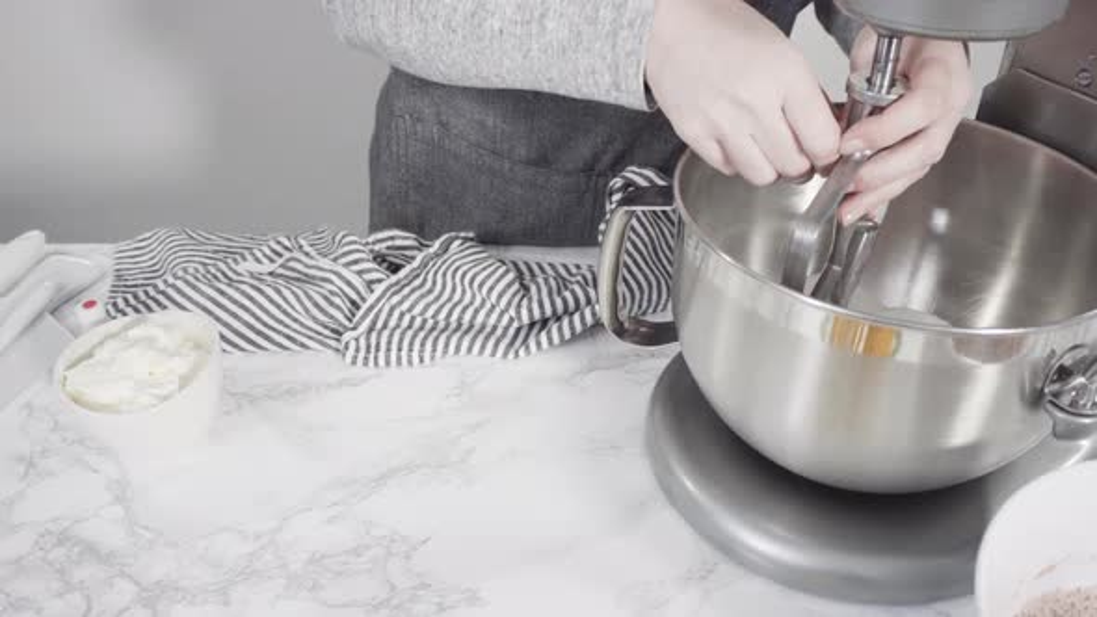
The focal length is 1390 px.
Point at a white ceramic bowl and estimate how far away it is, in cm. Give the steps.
Pixel: (162, 417)
Edges: (77, 419), (220, 374)
Span in the image = √((220 − 77)² + (419 − 374)²) = 150 px
Physical span ≈ 10.0 cm
Distance from the camera = focal length × physical span / span in the image = 1390 × 10.0 / 150 = 92.7 cm
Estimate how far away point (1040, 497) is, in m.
0.806
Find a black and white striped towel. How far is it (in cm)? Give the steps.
Pixel: (385, 290)
Edges: (112, 290), (670, 279)
Span in the image = √((670 − 112)² + (290 − 279)²) = 558 px
Physical span ≈ 42.3 cm
Distance from the camera = focal length × physical span / span in the image = 1390 × 42.3 / 558 = 105.4 cm
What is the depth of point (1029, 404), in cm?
81.0
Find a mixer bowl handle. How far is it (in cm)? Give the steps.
Pixel: (614, 270)
Edges: (629, 342), (633, 190)
Span in the image = √((633 − 629)² + (342 − 190)²) = 152 px
Physical span ≈ 10.2 cm
Distance from the camera = focal length × physical span / span in the image = 1390 × 10.2 / 152 = 93.3 cm
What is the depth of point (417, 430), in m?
0.971
